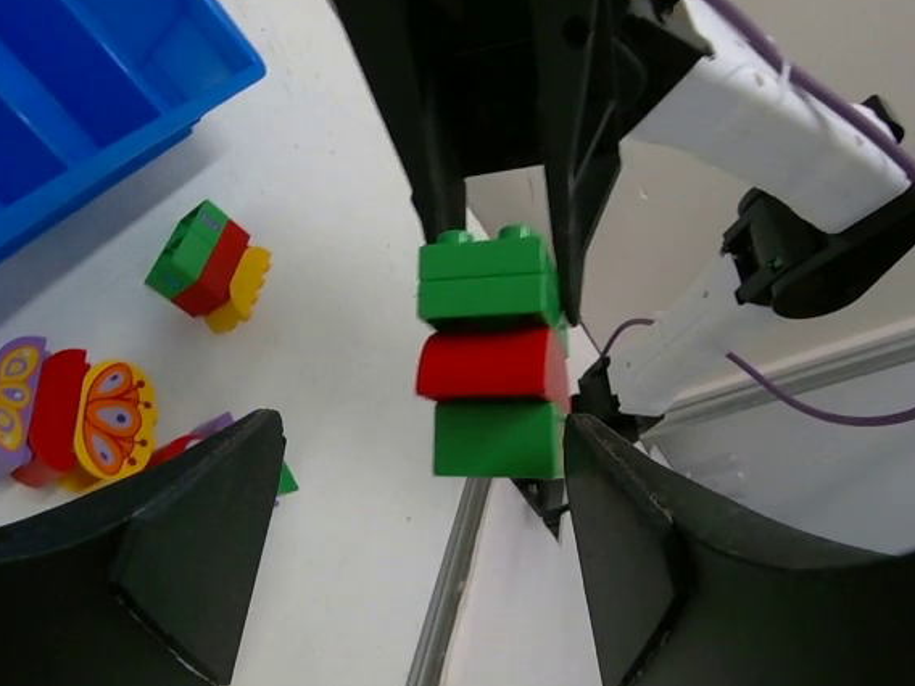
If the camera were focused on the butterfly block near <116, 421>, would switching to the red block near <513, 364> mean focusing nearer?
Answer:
yes
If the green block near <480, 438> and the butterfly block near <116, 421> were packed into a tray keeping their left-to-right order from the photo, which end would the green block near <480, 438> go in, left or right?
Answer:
right
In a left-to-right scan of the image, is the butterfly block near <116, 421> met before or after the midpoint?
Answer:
before
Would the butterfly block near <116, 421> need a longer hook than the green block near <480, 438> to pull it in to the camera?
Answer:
yes
